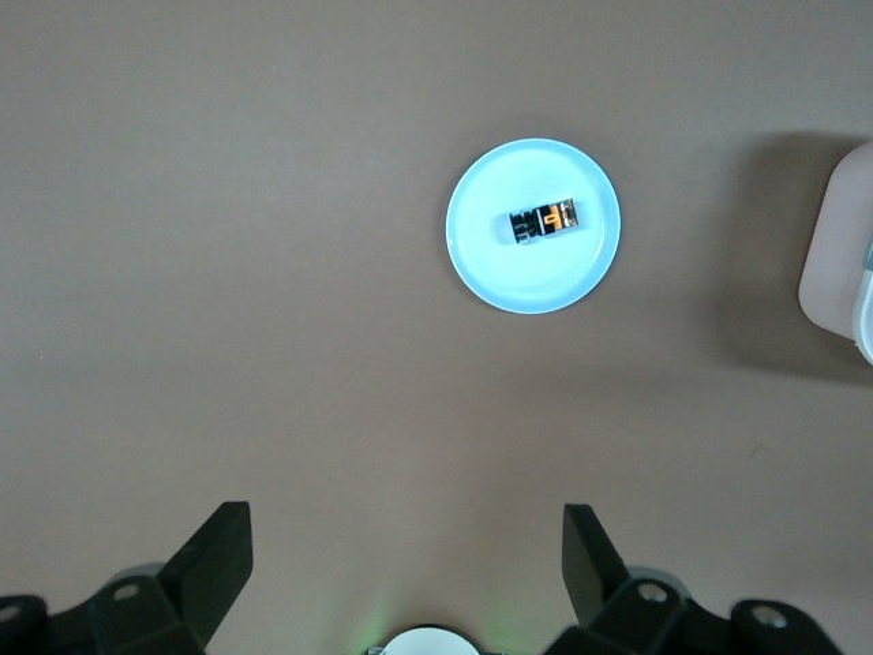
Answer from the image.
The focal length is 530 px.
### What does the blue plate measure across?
roughly 185 millimeters

